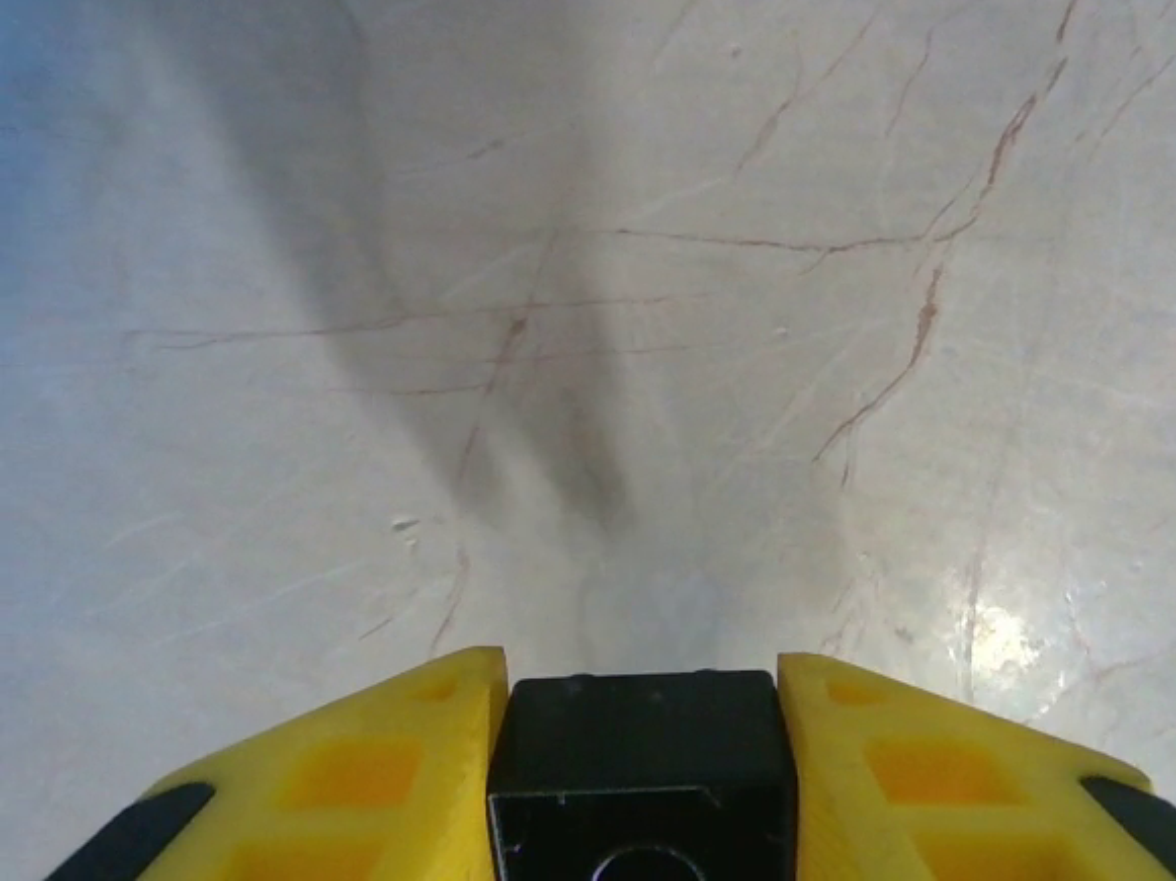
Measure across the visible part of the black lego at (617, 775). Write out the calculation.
Real size ≈ 2.9 cm
Edges: (490, 775), (796, 775)
Size in pixels = 796 − 490 = 306 px
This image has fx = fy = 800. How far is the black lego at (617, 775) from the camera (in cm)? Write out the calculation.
Distance from the camera = focal length × real size ÷ size in pixels = 800 × 2.9 ÷ 306 = 7.6 cm
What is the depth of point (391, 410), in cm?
11.3
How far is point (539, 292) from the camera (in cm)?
10.7
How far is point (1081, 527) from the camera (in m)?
0.106
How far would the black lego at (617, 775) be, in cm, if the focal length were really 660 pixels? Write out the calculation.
Distance from the camera = focal length × real size ÷ size in pixels = 660 × 2.9 ÷ 306 = 6.3 cm
